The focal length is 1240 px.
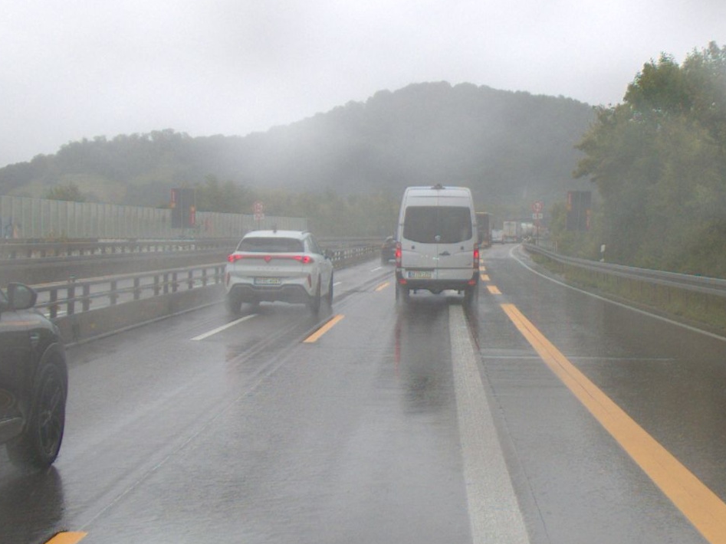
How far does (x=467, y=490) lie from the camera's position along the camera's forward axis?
770 centimetres

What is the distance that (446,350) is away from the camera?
1105 inches

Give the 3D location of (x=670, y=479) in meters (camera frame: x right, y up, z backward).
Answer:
(1.99, -1.28, -7.95)

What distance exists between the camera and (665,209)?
52.2 m

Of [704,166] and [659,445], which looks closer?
[659,445]

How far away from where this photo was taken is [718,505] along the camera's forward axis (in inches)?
281

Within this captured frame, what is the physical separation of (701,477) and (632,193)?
5332 centimetres

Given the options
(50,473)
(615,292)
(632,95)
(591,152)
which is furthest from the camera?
(591,152)

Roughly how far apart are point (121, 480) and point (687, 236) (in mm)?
38588

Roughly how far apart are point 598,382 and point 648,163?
4488 cm

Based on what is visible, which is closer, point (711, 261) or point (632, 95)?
point (711, 261)

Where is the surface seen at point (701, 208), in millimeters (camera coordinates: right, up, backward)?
(11986, 2146, -43015)

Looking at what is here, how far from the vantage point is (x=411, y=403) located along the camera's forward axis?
92.1ft

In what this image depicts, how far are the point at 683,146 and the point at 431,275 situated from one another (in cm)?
2277

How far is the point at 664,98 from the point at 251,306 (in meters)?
38.2

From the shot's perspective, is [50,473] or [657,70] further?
[657,70]

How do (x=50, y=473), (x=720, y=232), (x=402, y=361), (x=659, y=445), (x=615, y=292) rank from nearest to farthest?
(x=50, y=473) < (x=659, y=445) < (x=402, y=361) < (x=615, y=292) < (x=720, y=232)

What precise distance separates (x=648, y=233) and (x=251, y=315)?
31615 millimetres

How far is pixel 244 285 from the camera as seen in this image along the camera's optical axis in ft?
76.8

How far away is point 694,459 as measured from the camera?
8.50 metres

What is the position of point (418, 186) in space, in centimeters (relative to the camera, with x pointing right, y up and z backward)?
(128, 186, -2807)

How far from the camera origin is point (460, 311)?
2583 centimetres

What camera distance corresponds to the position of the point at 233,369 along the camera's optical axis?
23370 mm
